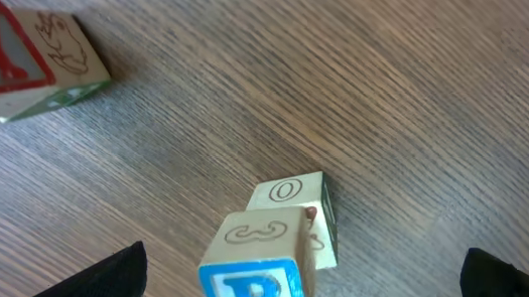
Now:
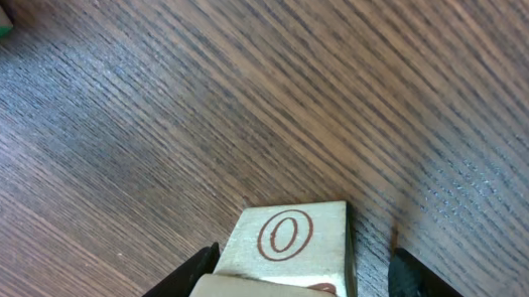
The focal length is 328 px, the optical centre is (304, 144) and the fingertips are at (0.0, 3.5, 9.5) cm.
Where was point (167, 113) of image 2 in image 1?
[206, 124]
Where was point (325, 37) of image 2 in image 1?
[300, 71]
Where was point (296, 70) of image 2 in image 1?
[284, 91]
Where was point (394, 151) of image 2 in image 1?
[348, 135]
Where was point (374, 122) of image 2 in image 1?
[334, 118]
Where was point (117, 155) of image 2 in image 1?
[172, 156]
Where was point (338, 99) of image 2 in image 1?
[311, 106]
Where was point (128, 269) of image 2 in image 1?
[176, 242]
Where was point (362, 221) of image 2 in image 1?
[335, 185]
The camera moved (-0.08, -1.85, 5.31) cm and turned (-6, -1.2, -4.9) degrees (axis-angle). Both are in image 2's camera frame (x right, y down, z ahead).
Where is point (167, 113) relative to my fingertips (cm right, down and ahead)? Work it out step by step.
Match in image 1: (206, 124)
Lens distortion: small
With the camera's turn undone = (206, 124) rotated by (6, 1.2, 4.9) degrees = (216, 81)
Parallax in x = 216 - 167 = 49 px
Pixels from centre = 216 - 304 = -88 px
Depth = (focal length * move right - pixels from centre * move ahead) / parallax = (328 * (-0.08) - (-88) * 5.31) / 49 = (-26.24 - (-467.28)) / 49 = 441.04 / 49 = 9.0 cm
Right of the camera = (x - centre x) * depth / focal length = (167 - 304) * 9.0 / 328 = -3.8 cm
Down from the camera = (y - centre y) * depth / focal length = (113 - 144) * 9.0 / 328 = -0.9 cm
From the fingertips = (right, down, depth) - fingertips = (-3.8, -0.9, 9.0) - (0.0, 3.5, 9.5) = (-3.8, -4.4, -0.5) cm
Between the fingers? no
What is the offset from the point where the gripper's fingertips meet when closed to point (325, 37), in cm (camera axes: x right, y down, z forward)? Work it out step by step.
Match in image 1: (300, 71)
Lens distortion: small, but the shift is too small to rely on once the turn is undone
Depth by eye: about 7.7 cm
Right of the camera = (x - centre x) * depth / focal length = (325 - 304) * 7.7 / 328 = 0.5 cm
Down from the camera = (y - centre y) * depth / focal length = (37 - 144) * 7.7 / 328 = -2.5 cm
From the fingertips = (right, down, depth) - fingertips = (0.5, -2.5, 7.7) - (0.0, 3.5, 9.5) = (0.5, -6.0, -1.8) cm
Between the fingers? no
